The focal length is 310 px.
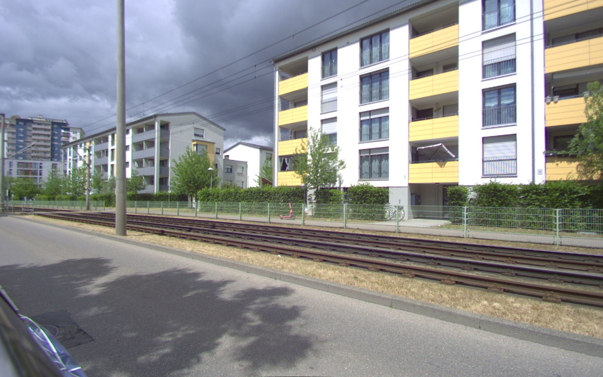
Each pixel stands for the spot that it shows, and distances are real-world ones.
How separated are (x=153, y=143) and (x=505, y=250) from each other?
49982 mm

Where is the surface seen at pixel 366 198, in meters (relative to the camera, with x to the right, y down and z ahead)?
(4.28, 0.62, 19.17)

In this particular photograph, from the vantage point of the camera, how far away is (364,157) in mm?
23134

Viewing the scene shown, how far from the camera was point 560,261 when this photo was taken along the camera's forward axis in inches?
322

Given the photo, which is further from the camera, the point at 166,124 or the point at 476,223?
the point at 166,124

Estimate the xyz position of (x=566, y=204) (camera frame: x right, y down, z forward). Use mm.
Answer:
(11290, 675, 13122)

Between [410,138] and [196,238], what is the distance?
50.6 feet

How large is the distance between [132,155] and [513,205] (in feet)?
175

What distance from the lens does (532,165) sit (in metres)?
16.4

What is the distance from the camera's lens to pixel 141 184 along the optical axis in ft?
139

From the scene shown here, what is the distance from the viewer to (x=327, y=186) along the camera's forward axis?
23012 millimetres

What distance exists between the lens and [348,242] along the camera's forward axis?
10.7m

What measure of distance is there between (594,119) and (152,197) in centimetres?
4478

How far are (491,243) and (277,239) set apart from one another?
7710mm

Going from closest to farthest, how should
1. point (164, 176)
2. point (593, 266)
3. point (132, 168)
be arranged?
1. point (593, 266)
2. point (164, 176)
3. point (132, 168)

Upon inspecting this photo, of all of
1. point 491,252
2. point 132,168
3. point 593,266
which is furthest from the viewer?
point 132,168

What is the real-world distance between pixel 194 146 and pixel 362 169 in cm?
3542

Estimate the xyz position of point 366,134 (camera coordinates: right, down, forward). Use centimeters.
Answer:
(514, -379, 2311)

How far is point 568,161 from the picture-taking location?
1557 cm

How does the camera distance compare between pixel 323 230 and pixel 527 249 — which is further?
pixel 323 230

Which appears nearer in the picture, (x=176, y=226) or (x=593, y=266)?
(x=593, y=266)

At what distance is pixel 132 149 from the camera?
52211 mm

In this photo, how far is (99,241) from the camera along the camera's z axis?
10607 millimetres
